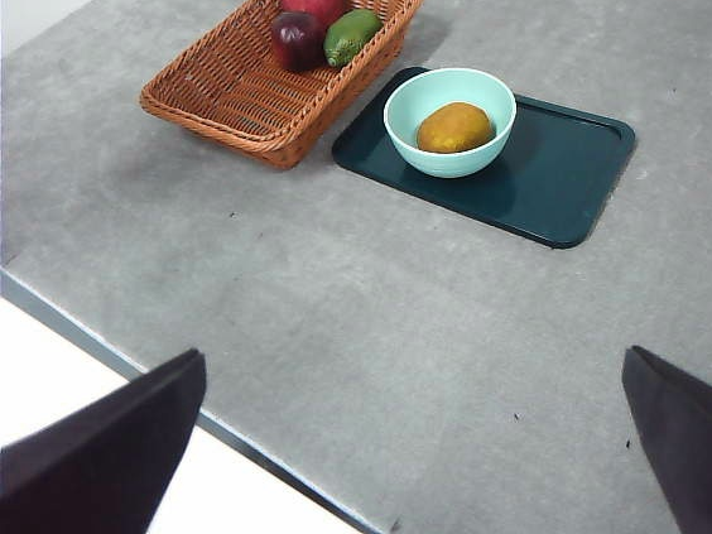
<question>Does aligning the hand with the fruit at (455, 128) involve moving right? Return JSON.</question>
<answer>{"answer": true}</answer>
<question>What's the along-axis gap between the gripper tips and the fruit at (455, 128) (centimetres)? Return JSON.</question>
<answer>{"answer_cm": 41.3}</answer>
